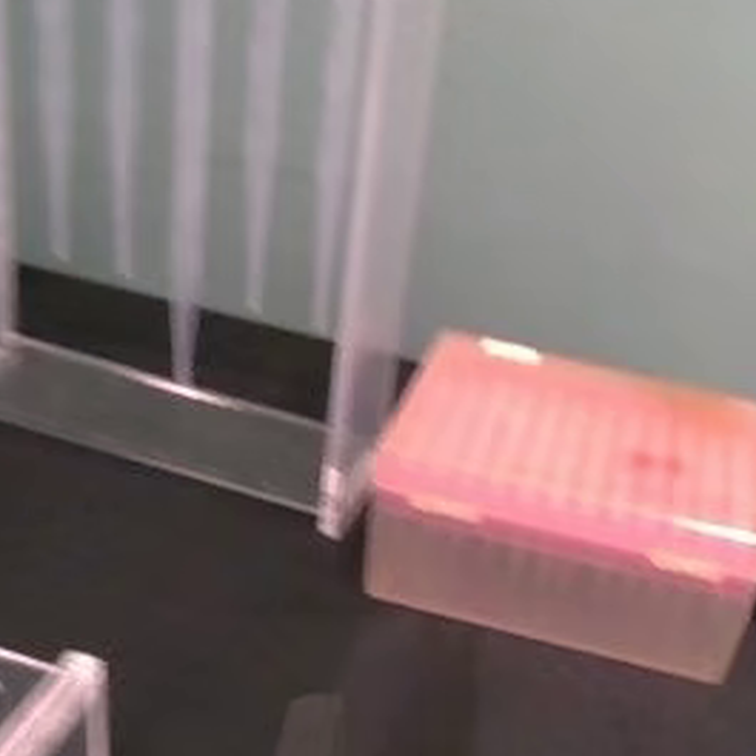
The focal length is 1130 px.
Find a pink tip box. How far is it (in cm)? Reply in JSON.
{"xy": [577, 506], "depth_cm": 31.4}
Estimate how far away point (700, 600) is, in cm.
31.9
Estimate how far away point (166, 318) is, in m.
0.472
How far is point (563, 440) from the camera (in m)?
0.337
